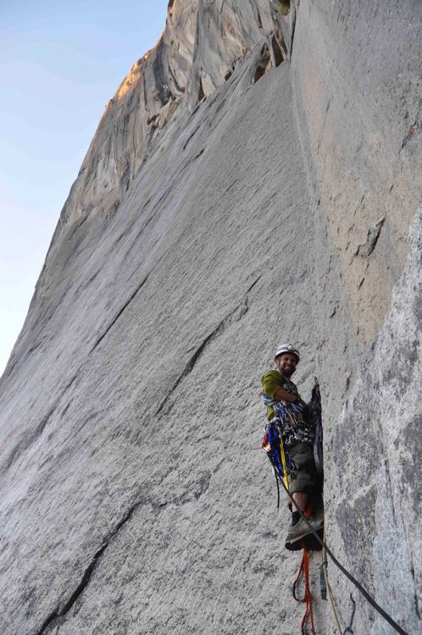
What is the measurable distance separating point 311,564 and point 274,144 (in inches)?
187

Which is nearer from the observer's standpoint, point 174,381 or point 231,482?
point 231,482

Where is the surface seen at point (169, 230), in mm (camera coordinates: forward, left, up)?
(8180, 544, 1126)

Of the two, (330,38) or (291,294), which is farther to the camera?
(291,294)

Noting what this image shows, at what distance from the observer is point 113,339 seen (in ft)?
24.1

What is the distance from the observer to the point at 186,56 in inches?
632

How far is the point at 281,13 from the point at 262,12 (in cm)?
298

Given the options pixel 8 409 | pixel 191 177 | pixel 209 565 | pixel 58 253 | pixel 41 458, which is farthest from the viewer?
pixel 58 253

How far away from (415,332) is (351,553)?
844mm

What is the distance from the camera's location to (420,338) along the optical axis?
70.2 inches

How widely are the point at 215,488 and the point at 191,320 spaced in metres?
2.16

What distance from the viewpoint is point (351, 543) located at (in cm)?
216

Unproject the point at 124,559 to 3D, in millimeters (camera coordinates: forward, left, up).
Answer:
(3863, 527, -1481)

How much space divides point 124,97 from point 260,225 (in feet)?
56.1

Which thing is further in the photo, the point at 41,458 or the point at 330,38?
the point at 41,458

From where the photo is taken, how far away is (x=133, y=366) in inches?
239

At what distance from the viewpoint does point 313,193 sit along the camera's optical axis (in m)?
4.10

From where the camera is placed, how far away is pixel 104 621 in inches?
142

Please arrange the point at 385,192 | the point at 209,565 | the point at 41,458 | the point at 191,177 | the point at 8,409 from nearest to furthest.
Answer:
1. the point at 385,192
2. the point at 209,565
3. the point at 41,458
4. the point at 191,177
5. the point at 8,409

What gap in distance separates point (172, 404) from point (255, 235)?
5.51 ft

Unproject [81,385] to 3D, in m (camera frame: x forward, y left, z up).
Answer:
(7.19, 1.47, -0.78)

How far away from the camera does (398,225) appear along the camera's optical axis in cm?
227

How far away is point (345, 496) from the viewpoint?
2.27m
